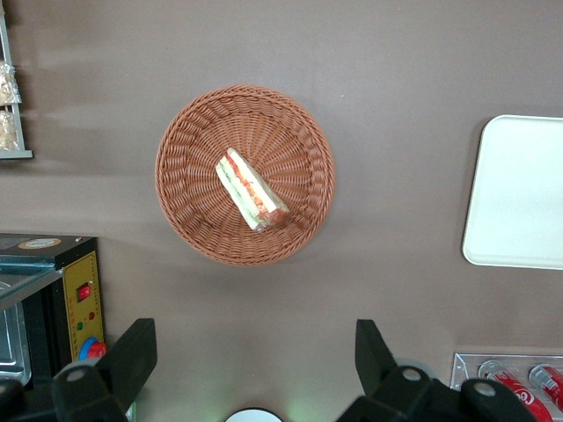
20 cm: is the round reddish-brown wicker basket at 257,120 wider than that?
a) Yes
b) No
a
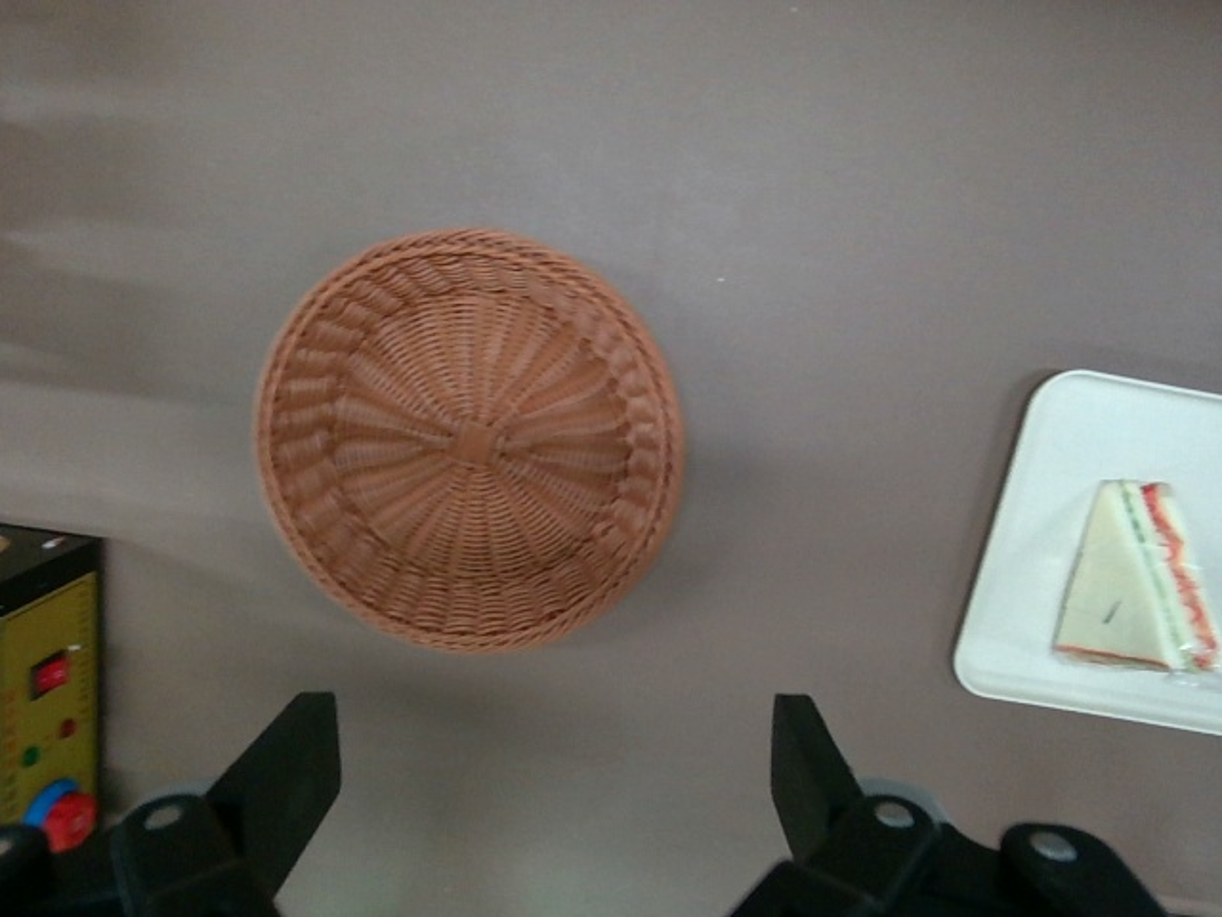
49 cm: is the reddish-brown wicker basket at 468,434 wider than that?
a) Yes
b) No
b
